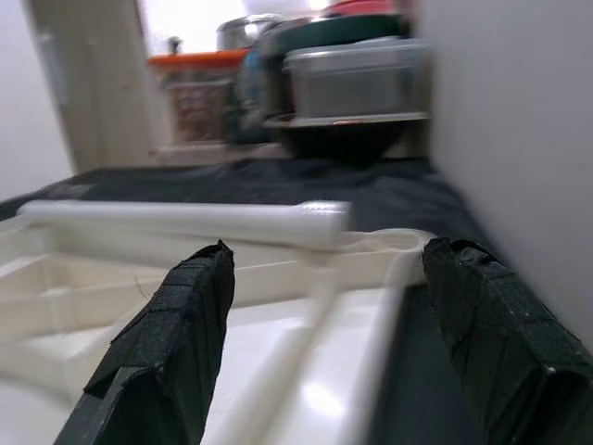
So how far is the surface at [497, 366] from the surface at [223, 266]?
Answer: 6.5 cm.
Estimate the distance from the camera to the surface at [394, 124].
Answer: 85.0 cm.
From the camera, how far is the surface at [481, 407]?
Answer: 7.5 cm.
Would the surface at [179, 283] be more than 5 cm from the camera in this shot?
Answer: Yes.
Would the surface at [42, 230] be farther from the viewpoint than the surface at [223, 266]?
Answer: Yes.
How far off is the surface at [394, 124] from the surface at [191, 425]?
Answer: 85.3 cm.
